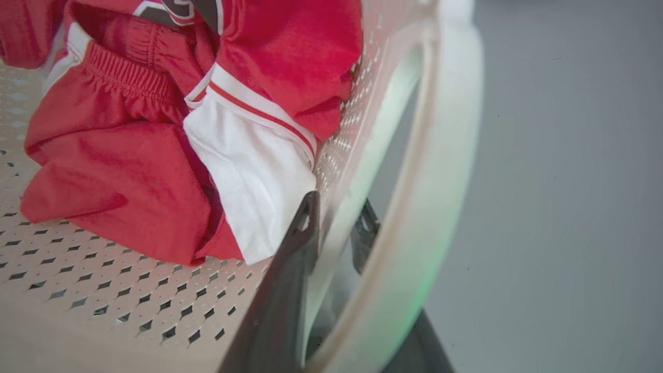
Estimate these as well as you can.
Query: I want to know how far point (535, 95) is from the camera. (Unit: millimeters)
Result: I'd estimate 442 mm.
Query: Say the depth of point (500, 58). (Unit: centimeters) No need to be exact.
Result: Roughly 44 cm.
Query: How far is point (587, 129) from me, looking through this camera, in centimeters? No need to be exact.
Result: Its depth is about 44 cm.
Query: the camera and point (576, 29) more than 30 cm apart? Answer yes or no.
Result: Yes
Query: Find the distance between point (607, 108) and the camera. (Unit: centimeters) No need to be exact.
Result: The depth is 44 cm.
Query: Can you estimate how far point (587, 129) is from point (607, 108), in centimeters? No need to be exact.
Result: Around 6 cm.
